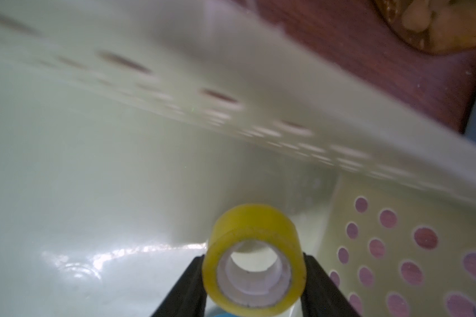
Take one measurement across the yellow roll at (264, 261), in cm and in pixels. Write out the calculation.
Actual size ≈ 4.3 cm
Edges: (203, 261), (304, 261)
Size in pixels = 304 - 203 = 101 px
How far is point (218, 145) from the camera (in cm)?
10.8
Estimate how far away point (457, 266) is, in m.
0.070
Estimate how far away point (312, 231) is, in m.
0.134
